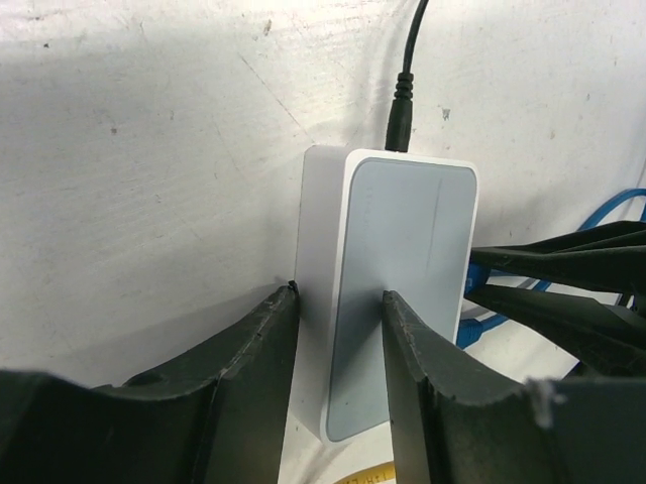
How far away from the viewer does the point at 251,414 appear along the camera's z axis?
85mm

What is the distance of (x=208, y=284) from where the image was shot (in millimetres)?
135

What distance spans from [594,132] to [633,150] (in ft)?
0.242

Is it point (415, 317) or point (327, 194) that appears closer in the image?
point (415, 317)

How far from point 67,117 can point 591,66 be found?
0.879 feet

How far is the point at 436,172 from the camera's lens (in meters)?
0.154

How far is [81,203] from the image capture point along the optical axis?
11.1 cm

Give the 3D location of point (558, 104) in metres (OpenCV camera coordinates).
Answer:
(0.130, -0.076, 0.232)

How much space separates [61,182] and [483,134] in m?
0.168

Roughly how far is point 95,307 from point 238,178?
0.052 meters

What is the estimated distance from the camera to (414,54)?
0.163m

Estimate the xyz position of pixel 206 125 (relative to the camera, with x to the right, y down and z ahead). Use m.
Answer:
(-0.032, -0.032, 0.124)

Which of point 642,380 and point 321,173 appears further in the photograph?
point 321,173

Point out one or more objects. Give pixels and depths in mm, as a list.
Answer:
- box (403,262): 152 mm

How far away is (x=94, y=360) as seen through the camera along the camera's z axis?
12.0 cm

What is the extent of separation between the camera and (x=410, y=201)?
5.83 inches

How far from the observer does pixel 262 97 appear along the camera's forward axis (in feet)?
0.433

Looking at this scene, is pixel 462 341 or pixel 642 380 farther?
pixel 462 341
